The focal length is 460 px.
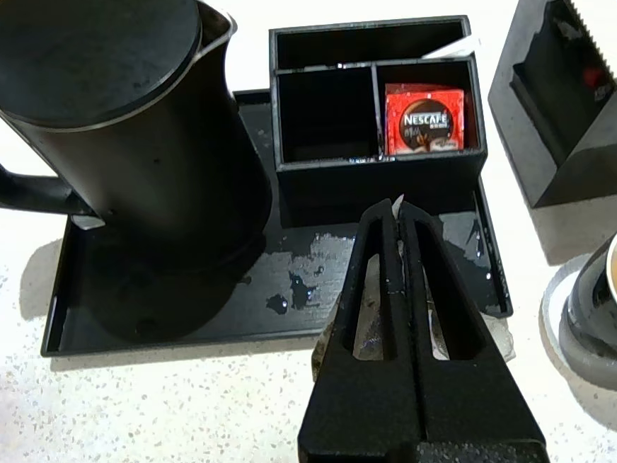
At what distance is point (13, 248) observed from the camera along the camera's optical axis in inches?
16.23

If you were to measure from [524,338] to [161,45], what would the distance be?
1.025 ft

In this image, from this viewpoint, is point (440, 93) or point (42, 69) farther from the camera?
point (440, 93)

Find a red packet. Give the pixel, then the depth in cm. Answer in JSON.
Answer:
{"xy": [423, 117], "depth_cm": 37.4}

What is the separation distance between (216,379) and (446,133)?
0.265 m

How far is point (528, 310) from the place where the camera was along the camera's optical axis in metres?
0.344

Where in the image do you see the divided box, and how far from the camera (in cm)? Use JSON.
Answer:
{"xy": [376, 173], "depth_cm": 35.4}

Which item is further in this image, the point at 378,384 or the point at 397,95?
the point at 397,95

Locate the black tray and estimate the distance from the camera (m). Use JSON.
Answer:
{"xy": [186, 328], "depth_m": 0.366}

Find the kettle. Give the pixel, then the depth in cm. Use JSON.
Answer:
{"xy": [137, 136], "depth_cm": 25.1}

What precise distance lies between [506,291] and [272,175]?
0.221 metres

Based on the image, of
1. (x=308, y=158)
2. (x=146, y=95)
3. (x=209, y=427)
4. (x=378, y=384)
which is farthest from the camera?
(x=308, y=158)

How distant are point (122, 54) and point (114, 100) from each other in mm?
28

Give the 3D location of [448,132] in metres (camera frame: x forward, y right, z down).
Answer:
(0.371, 0.117, -0.082)

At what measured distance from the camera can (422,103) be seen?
373mm

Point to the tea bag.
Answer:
(366, 321)

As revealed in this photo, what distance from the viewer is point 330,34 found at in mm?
376

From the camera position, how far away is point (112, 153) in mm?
256

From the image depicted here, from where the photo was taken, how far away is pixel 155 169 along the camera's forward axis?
276mm

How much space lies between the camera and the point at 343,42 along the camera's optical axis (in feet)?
1.254

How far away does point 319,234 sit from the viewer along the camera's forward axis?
1.270 ft

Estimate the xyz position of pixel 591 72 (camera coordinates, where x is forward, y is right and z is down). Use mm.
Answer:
(270, 177, -99)
